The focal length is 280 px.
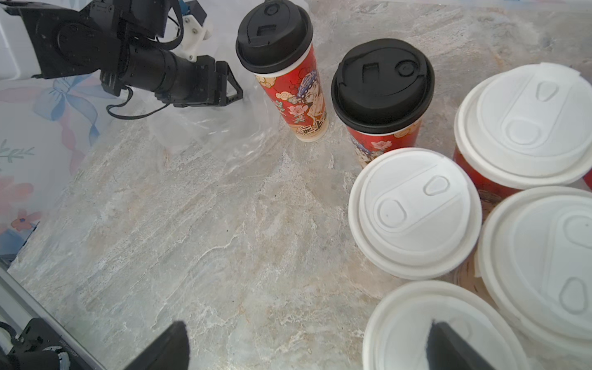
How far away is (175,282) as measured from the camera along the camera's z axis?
432mm

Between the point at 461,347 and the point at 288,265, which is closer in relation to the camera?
the point at 461,347

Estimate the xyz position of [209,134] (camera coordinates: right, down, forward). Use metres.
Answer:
(-0.159, -0.088, 0.523)

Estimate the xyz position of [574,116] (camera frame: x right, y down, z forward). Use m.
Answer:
(0.184, -0.042, 0.170)

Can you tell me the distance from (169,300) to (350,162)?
0.328m

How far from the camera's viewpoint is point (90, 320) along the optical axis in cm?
45.5

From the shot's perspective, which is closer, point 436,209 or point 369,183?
point 436,209

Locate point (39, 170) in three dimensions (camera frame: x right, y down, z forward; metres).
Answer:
(-0.531, -0.029, 0.612)

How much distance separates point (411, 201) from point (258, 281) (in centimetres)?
27.1

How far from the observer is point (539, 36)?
387mm

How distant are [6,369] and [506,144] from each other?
1.862ft

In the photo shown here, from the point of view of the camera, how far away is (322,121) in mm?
416

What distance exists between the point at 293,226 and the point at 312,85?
186 millimetres

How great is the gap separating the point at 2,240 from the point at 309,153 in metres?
0.644

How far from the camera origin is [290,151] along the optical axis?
456 millimetres

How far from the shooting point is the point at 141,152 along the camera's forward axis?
1.846 feet

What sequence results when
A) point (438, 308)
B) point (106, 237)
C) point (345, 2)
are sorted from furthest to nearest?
point (345, 2)
point (106, 237)
point (438, 308)

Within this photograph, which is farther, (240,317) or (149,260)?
(149,260)

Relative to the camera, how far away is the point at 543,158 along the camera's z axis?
0.557 ft

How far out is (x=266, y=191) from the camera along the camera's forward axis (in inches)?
17.40

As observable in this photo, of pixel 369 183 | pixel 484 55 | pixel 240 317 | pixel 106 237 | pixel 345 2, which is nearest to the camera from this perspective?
pixel 369 183

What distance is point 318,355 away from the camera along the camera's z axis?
0.334 meters

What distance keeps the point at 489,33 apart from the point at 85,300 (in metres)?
0.761
